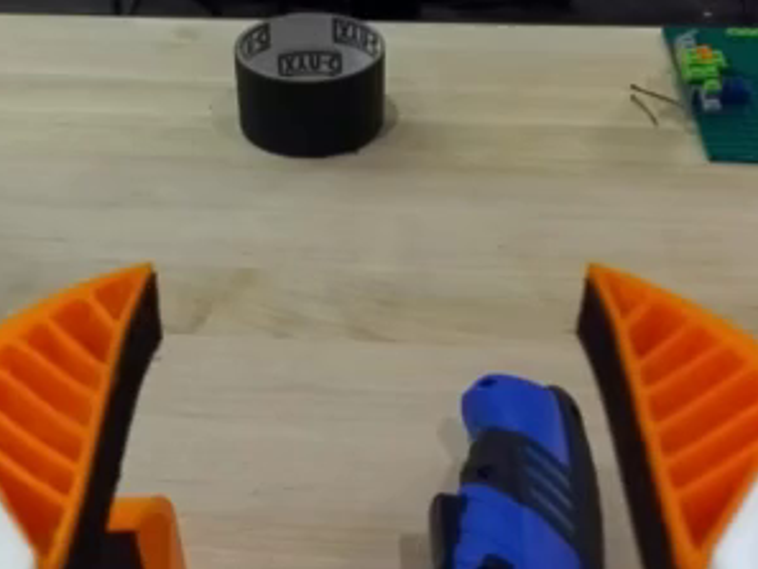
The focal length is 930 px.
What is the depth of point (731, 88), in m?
0.547
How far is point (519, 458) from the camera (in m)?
0.310
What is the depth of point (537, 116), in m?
0.556
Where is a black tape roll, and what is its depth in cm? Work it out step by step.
Location: (310, 57)
Opposite edges: (238, 85), (384, 85)
Apparent span = 384 − 238 = 146 px
True span ≈ 7.9 cm
Depth = focal length × true span ÷ apparent span = 930 × 7.9 ÷ 146 = 50.3 cm
